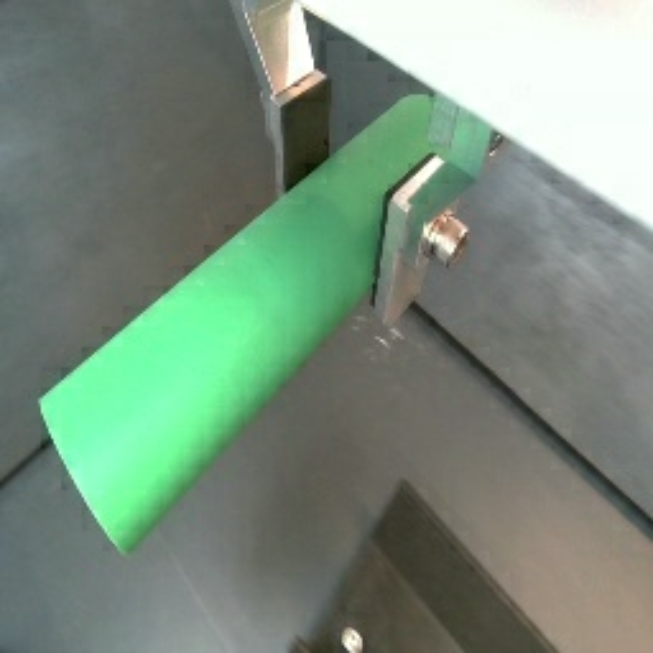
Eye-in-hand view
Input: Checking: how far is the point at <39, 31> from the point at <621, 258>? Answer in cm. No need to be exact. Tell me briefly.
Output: Roughly 44 centimeters in a straight line.
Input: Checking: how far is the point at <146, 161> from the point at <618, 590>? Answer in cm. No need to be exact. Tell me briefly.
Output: Roughly 42 centimeters in a straight line.
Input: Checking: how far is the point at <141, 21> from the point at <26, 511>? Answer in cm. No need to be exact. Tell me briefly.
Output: Roughly 29 centimeters in a straight line.
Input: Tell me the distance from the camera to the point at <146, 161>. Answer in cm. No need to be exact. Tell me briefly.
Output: Approximately 33 centimeters.
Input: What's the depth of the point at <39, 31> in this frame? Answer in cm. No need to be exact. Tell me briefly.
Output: Approximately 28 centimeters.
